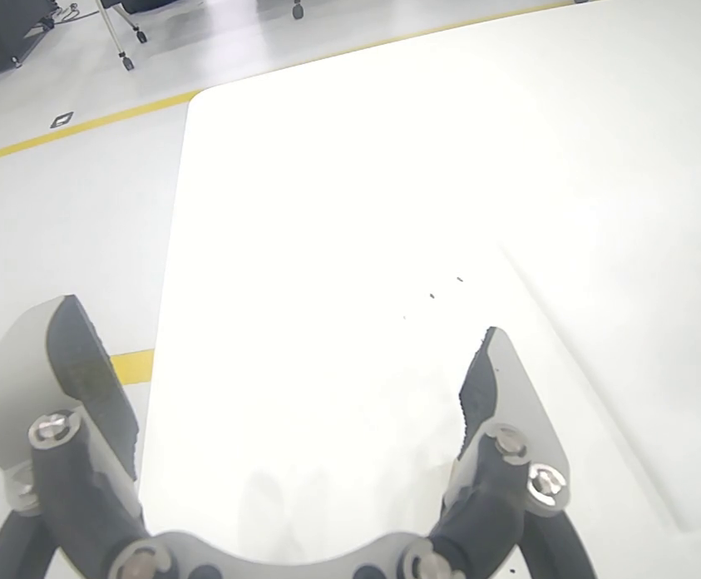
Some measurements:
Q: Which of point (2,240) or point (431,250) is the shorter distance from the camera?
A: Point (431,250) is closer to the camera.
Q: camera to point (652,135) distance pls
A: The camera is 346 millimetres from point (652,135).
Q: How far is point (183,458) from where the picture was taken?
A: 231 millimetres.
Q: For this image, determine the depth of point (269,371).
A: Depth: 260 millimetres.
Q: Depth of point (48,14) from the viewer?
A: Around 2884 millimetres.
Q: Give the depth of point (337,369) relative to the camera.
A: 256 millimetres, roughly.
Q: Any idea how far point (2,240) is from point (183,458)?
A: That's roughly 1883 millimetres.
